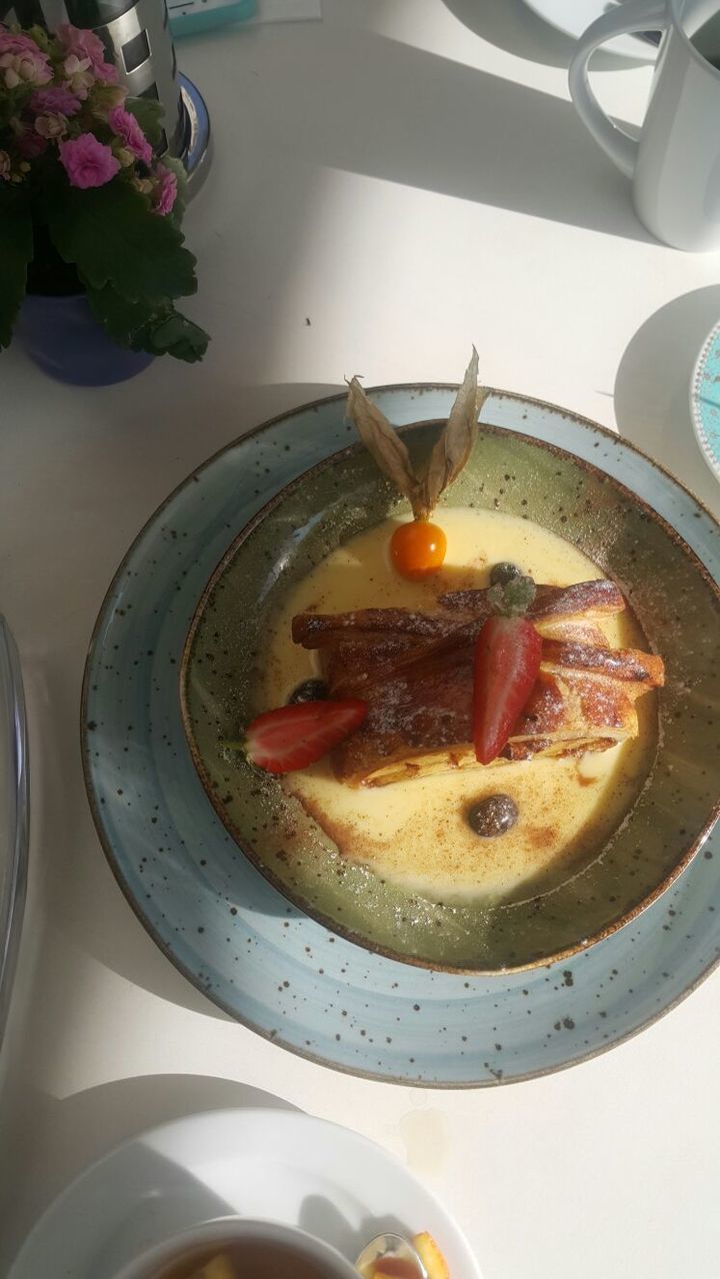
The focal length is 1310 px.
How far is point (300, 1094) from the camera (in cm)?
45.9
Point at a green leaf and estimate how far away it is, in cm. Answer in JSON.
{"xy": [121, 242], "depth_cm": 43.2}
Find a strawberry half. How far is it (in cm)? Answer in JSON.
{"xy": [504, 667], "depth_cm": 44.9}
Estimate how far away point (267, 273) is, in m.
0.544
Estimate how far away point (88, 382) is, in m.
0.511
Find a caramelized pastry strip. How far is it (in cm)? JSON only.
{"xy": [550, 600], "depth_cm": 47.0}
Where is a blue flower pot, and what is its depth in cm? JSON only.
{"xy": [73, 343], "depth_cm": 48.8}
